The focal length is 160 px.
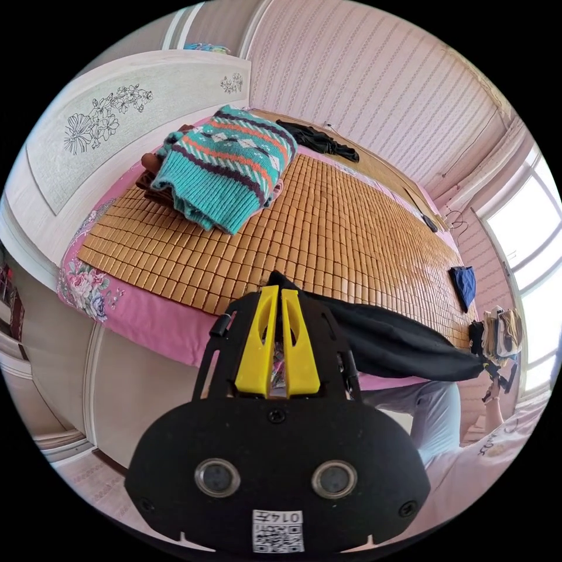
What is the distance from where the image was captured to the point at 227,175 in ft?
0.987

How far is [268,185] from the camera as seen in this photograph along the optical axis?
34.7 centimetres

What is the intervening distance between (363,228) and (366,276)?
243 mm

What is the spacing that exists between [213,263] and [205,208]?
0.425ft

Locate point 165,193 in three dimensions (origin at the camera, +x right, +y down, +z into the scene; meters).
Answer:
(-0.291, -0.232, 0.308)

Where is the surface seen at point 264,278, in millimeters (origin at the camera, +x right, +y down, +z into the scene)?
(-42, -19, 382)

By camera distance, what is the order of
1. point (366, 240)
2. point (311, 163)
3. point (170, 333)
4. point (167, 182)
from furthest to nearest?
point (311, 163) > point (366, 240) > point (170, 333) > point (167, 182)

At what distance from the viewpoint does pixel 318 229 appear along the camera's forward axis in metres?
0.515

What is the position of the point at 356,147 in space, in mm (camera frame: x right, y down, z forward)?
(784, -1474, 1256)

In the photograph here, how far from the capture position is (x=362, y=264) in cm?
50.8

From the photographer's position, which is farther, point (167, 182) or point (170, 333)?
point (170, 333)

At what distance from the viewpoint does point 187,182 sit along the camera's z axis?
26.4 cm

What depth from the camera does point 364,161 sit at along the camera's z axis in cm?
107.8

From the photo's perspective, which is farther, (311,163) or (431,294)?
(311,163)

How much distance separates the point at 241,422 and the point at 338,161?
125.7 centimetres

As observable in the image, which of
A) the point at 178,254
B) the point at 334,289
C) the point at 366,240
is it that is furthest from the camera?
the point at 366,240

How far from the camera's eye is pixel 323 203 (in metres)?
0.583

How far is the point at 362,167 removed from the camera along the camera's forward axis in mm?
973

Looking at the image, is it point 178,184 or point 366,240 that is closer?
point 178,184

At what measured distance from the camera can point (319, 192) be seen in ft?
2.005

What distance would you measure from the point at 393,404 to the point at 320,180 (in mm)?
1174

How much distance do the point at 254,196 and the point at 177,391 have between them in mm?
912

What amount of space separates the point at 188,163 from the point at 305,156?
755mm
